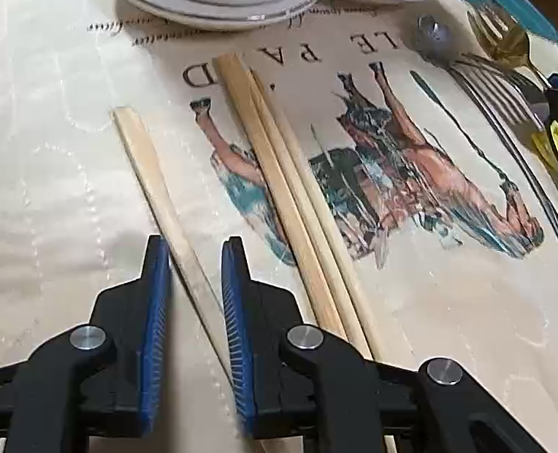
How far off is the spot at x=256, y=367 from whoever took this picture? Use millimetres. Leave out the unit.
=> 81
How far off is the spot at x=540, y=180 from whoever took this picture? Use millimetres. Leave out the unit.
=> 180
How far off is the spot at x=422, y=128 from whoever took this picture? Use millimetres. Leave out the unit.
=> 179
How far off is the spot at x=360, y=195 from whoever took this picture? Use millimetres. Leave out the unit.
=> 155
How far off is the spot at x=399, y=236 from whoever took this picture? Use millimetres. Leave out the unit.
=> 149
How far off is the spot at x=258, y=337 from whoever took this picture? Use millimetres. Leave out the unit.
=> 88
